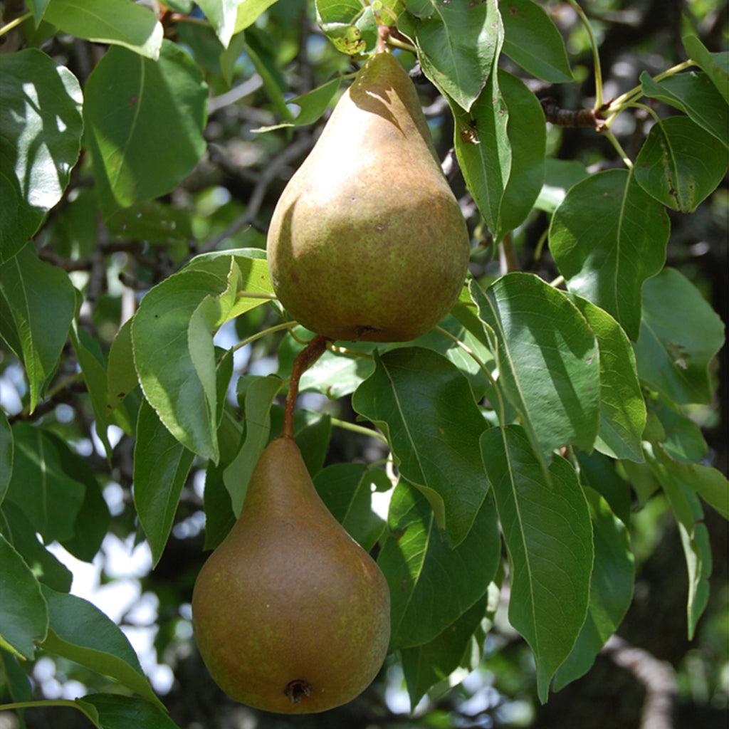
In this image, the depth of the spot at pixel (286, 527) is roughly 0.570 m.
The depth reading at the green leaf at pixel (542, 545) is 0.575 m.
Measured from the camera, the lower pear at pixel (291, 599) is 0.545 m away.
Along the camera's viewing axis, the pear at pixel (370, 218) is 0.540 m out.
